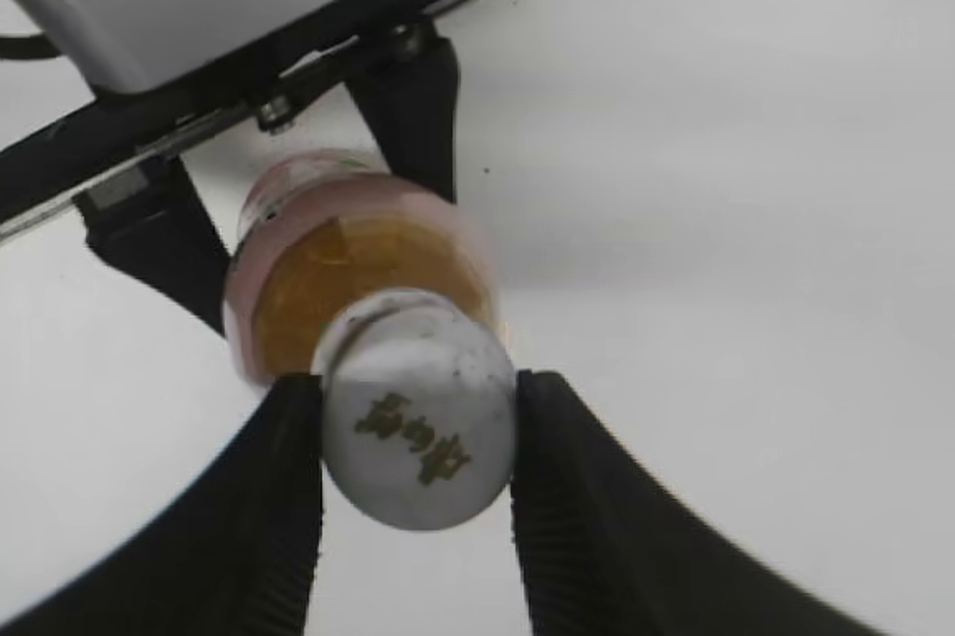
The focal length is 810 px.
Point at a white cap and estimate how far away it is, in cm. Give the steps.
Position in the image: (420, 420)
Edges: (324, 409), (514, 409)
Apparent span = 514 − 324 = 190 px
True span ≈ 2.5 cm
Distance from the camera = focal length × true span / apparent span = 810 × 2.5 / 190 = 10.7 cm
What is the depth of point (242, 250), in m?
0.179
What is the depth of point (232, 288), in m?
0.174
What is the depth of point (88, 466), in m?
0.328
